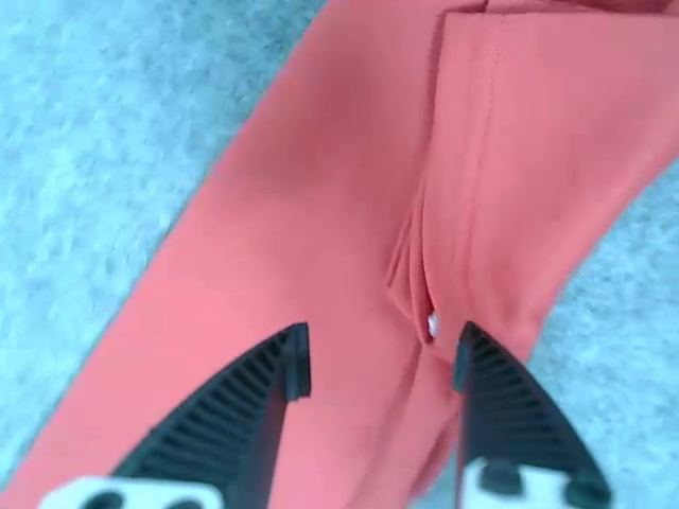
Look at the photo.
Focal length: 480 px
Input: What's the depth of the point at (414, 404) in this frame (inches)? Answer in JSON.
Output: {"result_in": 7.6}
Input: Looking at this photo, what's the depth of the point at (384, 179) (inches)? Answer in JSON.
Output: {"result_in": 7.0}
Input: Now find how far the point at (441, 116) is from the point at (532, 21). Report lengths in inches. Answer in JSON.
Output: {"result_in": 1.6}
Input: Tell me which of the point at (301, 348) and the point at (285, 32) is more distant from the lens. Answer in JSON.
Output: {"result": "point at (285, 32)"}
Input: In this picture, how far from the camera is the point at (441, 116) (inches)? Answer in JSON.
Output: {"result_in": 6.4}
